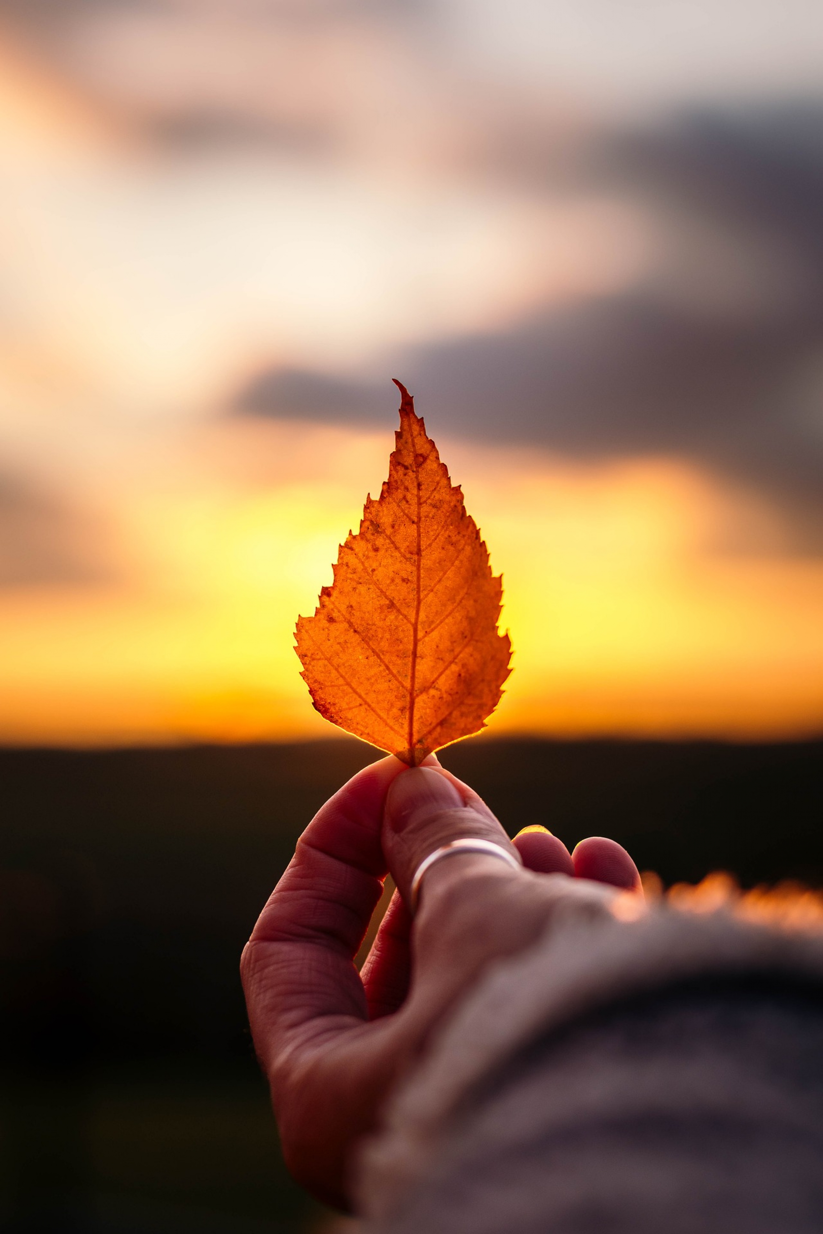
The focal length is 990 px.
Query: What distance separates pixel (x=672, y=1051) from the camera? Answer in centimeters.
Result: 11.4 cm
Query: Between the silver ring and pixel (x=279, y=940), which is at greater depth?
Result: pixel (x=279, y=940)
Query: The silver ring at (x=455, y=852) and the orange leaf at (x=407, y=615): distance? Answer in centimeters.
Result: 4.8 cm
